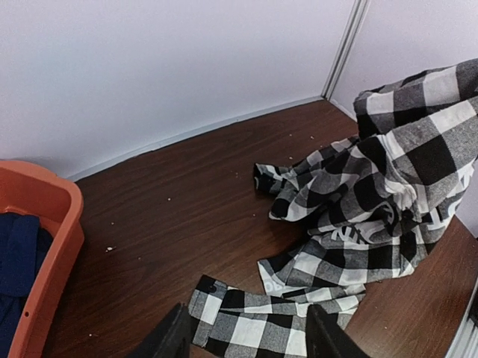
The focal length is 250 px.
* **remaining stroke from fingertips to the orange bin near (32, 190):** 21 cm
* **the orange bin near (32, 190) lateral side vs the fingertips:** left
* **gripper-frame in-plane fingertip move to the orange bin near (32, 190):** 35 cm to the left, 5 cm down
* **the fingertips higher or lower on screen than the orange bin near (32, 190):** lower
